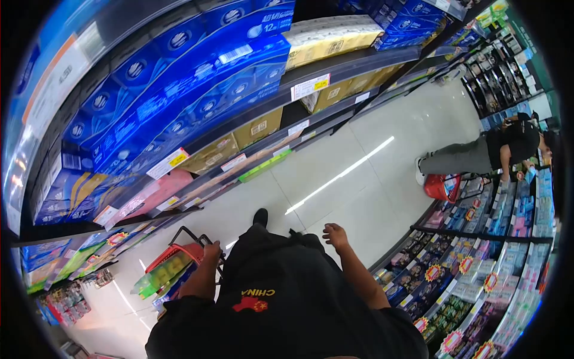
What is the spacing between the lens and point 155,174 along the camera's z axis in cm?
30.2

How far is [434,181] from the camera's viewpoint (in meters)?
1.40

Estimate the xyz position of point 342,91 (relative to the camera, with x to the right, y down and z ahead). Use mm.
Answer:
(210, -312, 598)

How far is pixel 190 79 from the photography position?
0.17 meters

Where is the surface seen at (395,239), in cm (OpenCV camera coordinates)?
(105.2, 59.5, 147.4)

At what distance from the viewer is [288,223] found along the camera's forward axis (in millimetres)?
1378

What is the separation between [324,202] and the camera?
4.954ft

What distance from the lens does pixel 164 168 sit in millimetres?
308

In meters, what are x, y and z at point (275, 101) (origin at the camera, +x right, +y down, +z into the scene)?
(-0.019, -0.151, 0.346)

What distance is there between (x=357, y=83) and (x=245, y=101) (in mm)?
502

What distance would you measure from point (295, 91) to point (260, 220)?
112.1 centimetres

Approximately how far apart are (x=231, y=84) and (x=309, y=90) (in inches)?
8.08

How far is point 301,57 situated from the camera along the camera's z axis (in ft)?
1.01

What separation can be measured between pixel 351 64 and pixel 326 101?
0.23m

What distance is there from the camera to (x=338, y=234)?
579 mm

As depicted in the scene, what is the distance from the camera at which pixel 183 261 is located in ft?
3.21

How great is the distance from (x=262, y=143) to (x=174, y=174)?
313 millimetres
